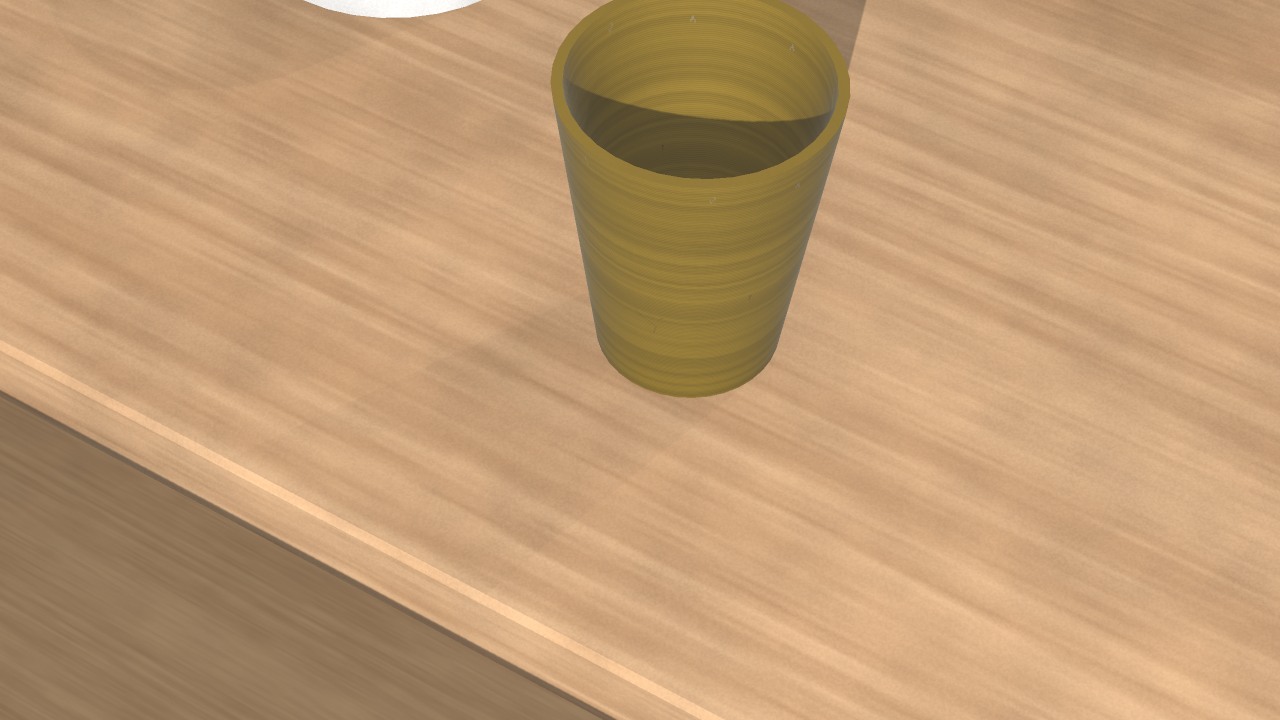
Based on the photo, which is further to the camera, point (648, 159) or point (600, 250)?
point (648, 159)

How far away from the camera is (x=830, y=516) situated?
546 millimetres

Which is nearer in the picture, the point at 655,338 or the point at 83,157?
the point at 655,338

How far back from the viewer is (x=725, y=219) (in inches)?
19.76

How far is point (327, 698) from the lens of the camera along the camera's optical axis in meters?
1.196

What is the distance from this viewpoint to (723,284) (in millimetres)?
525

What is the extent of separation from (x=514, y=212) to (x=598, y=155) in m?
0.122

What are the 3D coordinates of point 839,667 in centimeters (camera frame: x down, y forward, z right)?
(7.8, 51.6, 5.0)

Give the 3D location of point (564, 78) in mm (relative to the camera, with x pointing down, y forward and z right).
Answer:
(-71, 517, -19)

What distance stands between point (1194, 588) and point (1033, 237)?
128 millimetres

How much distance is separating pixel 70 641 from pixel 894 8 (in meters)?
0.744

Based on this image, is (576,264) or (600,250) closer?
(600,250)

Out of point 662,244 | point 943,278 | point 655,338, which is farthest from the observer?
point 943,278

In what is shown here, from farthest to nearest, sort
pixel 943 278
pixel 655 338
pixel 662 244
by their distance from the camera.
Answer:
pixel 943 278
pixel 655 338
pixel 662 244

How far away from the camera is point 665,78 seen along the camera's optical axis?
1.819 ft

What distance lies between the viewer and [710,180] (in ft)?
1.614

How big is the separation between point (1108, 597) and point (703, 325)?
0.127 meters

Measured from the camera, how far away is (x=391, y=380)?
573 mm

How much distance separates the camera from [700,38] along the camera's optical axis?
0.547 metres

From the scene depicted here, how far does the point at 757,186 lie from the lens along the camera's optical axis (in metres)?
0.494

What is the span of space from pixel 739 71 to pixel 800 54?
0.023 meters

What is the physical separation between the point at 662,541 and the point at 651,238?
83mm

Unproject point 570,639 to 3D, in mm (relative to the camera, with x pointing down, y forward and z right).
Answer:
(71, 520, -18)
